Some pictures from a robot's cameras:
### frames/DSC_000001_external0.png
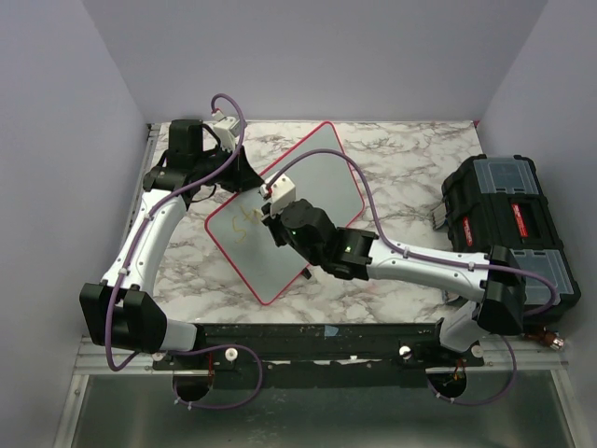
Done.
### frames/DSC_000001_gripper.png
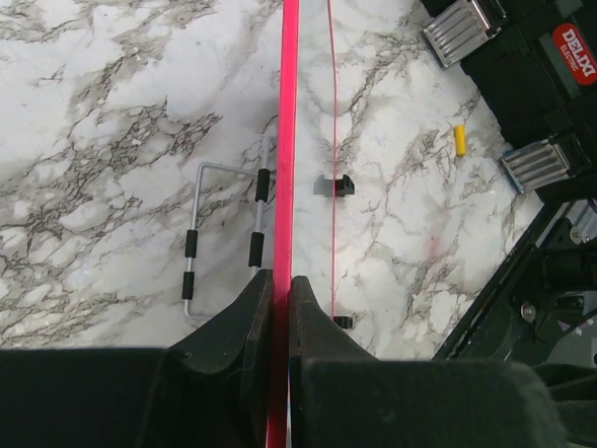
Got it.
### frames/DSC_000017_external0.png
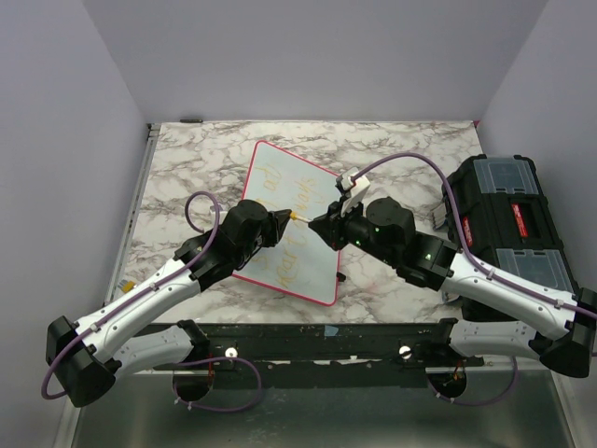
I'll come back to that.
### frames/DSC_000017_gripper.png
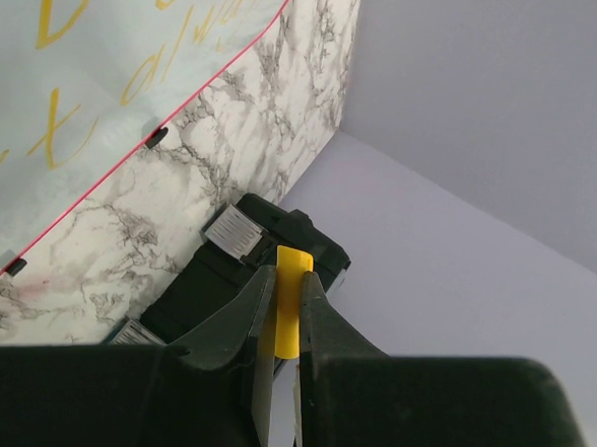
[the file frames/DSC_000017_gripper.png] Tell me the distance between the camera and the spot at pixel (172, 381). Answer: 3.4 cm.
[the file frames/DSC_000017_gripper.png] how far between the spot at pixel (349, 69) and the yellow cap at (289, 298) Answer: 76.4 cm.
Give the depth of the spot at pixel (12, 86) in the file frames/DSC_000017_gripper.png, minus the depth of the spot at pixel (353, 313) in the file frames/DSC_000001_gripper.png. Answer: -32.7 cm.
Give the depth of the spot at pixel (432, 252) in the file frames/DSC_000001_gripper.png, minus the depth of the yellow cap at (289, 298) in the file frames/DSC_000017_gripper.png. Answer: 40.5 cm.
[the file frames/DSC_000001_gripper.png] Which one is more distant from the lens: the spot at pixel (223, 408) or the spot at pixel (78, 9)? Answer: The spot at pixel (78, 9).
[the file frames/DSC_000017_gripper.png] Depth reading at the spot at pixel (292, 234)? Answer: 62.5 cm.
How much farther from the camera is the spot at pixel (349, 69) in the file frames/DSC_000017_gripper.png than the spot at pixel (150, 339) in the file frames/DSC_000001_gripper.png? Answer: 44.1 cm.
